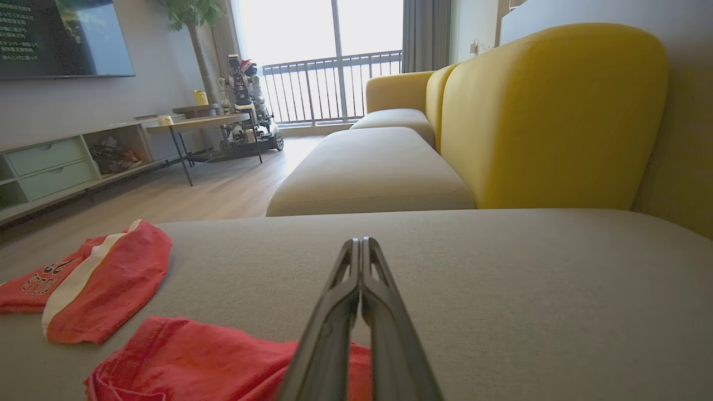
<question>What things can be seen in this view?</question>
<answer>Sofa, red clothing, gripper, table, cabinet, screen, plant, window, curtains, railing</answer>
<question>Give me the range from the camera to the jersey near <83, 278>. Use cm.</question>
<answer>32.9 cm</answer>
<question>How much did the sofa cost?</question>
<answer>Can't tell from the photo</answer>
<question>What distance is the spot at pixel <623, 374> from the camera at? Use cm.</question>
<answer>20.2 cm</answer>
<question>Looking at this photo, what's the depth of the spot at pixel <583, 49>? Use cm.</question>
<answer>49.6 cm</answer>
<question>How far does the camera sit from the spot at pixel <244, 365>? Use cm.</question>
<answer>20.0 cm</answer>
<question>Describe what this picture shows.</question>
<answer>A gripper is held over a light-coloured sofa seat with red clothing on it, in a living room with a yellow sofa back, a wall-mounted screen and a large bright window.</answer>
